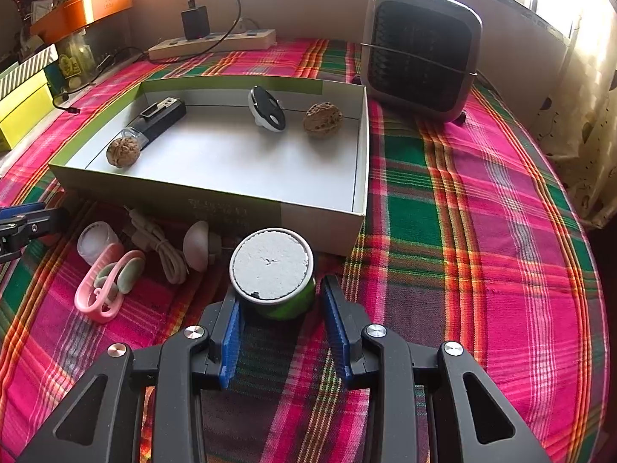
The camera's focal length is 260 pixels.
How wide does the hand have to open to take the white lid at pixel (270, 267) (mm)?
About 34mm
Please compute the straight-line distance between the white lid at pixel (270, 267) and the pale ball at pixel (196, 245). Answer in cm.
About 4.1cm
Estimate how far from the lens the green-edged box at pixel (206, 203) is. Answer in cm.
About 12.9cm
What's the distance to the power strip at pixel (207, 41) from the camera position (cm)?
About 38.7cm
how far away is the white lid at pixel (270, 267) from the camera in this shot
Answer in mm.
About 103mm
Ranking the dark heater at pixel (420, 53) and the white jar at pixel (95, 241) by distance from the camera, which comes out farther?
The dark heater
